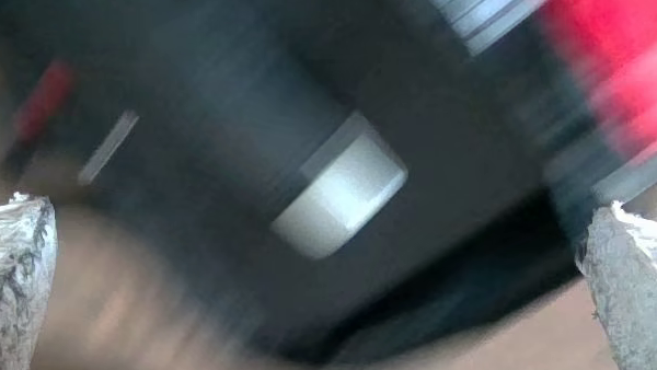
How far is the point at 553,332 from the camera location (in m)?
0.436

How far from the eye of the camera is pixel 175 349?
51.7 centimetres

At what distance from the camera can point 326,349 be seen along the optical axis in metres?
0.317

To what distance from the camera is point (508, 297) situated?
0.922ft

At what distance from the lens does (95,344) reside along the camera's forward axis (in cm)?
53.9

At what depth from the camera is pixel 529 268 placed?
0.274m

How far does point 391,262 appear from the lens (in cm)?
29.3

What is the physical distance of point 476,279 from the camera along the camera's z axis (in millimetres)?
282

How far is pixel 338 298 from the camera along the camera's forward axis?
30.6cm

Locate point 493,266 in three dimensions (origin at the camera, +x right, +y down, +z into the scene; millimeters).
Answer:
(63, 32, 279)
